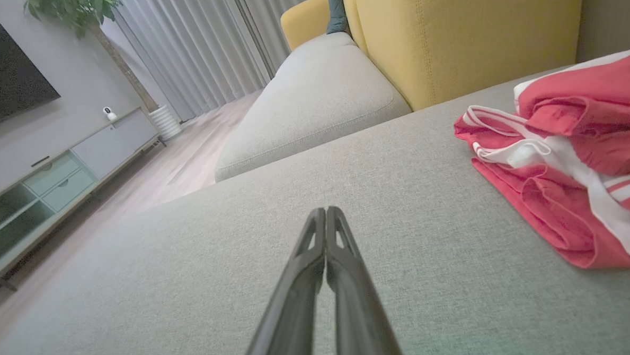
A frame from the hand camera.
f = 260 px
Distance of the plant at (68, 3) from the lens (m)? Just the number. 2.6
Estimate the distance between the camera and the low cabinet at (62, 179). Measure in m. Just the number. 2.0
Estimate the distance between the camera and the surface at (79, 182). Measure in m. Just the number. 2.1
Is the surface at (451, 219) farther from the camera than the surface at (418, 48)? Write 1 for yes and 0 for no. 0
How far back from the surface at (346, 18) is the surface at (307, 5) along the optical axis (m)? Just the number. 0.4
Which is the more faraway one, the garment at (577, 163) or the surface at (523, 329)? garment at (577, 163)
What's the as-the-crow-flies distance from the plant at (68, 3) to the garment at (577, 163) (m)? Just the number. 4.0
